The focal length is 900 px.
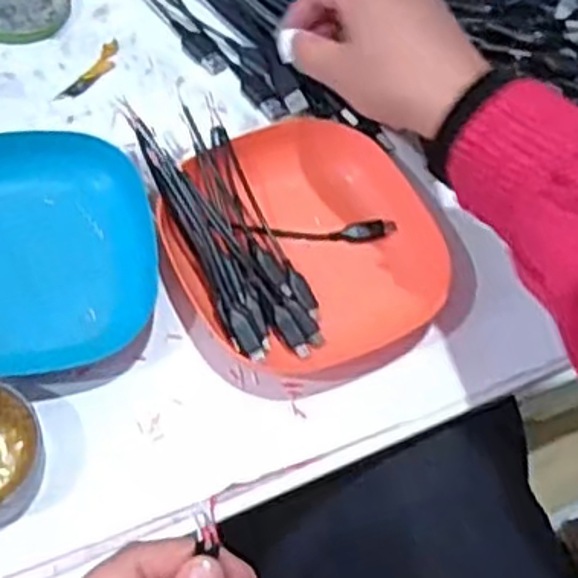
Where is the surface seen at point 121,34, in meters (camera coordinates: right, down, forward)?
(-0.106, -0.162, 0.551)

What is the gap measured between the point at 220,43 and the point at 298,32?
0.084 metres

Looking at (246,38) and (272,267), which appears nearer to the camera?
(272,267)

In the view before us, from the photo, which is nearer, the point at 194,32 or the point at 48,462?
the point at 48,462

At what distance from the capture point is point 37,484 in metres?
0.420

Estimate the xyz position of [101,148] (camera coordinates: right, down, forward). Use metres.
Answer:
(-0.103, -0.077, 0.479)

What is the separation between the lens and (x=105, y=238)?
476mm

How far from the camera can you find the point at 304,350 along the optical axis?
0.472 m

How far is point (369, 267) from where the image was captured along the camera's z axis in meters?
0.502

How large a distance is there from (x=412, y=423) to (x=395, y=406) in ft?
0.037

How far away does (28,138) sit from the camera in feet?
1.548

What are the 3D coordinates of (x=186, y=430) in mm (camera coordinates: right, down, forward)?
(-51, 70, 446)

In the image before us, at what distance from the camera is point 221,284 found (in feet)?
1.523

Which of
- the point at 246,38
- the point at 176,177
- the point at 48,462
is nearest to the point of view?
the point at 48,462

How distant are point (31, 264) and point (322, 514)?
20.6cm

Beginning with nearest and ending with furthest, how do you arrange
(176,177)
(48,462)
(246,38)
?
(48,462) → (176,177) → (246,38)

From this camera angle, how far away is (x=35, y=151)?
472 millimetres

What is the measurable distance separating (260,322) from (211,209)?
0.066m

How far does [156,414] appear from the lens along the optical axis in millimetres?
447

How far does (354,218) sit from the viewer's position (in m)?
0.512

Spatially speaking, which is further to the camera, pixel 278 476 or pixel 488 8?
pixel 488 8

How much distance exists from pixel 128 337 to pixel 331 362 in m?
0.105

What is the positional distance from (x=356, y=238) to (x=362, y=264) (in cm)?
1.5
